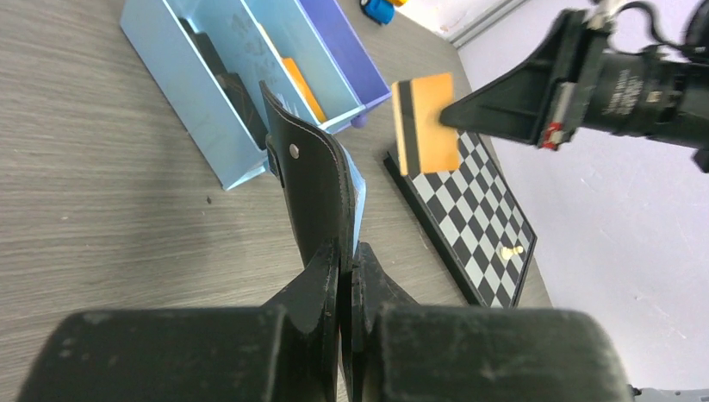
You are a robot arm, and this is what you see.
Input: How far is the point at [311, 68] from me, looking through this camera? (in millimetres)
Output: ~393 millimetres
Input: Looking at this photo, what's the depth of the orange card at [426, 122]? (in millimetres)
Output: ~331 millimetres
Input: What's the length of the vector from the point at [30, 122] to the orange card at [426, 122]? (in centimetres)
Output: ~29.2 centimetres
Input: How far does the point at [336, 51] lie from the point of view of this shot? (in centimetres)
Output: ~45.2 centimetres
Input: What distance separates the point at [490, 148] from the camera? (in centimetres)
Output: ~81.3 centimetres
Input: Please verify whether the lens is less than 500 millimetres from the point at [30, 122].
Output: Yes
